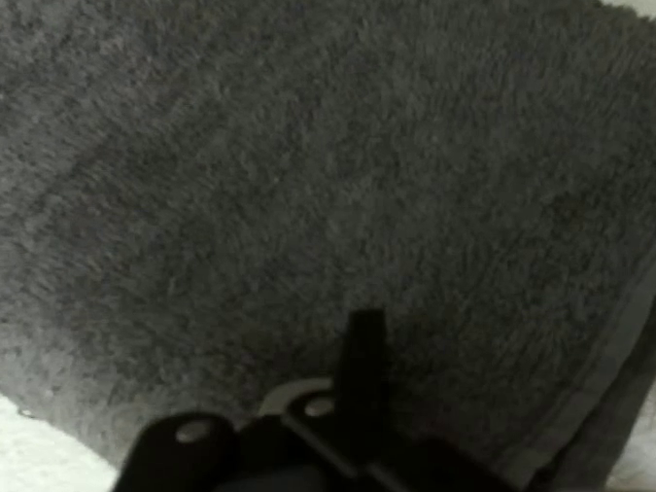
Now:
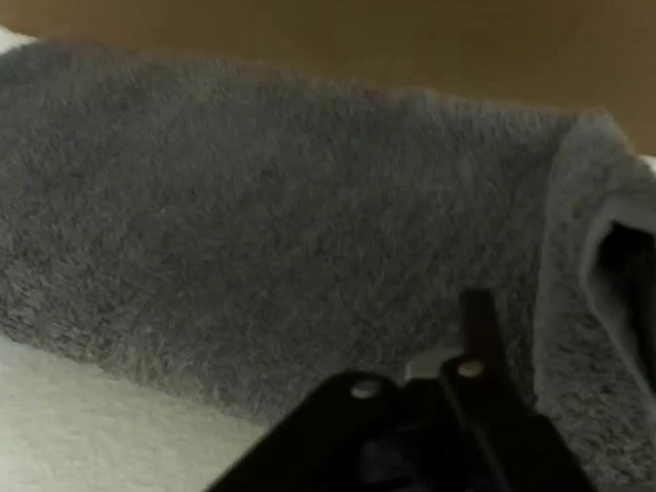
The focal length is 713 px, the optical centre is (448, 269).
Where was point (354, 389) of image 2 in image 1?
on the gripper
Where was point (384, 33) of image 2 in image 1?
out of view
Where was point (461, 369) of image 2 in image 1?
on the gripper
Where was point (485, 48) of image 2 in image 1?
out of view
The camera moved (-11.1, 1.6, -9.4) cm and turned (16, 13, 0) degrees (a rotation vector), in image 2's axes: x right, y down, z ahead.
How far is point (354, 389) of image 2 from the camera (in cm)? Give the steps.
Match in image 1: it moves with the camera, so can't triangulate
Depth by eye ~ 11.7 cm
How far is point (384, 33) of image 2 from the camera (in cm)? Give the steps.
Match in image 1: out of view, so can't triangulate
Depth by eye ~ 43.2 cm
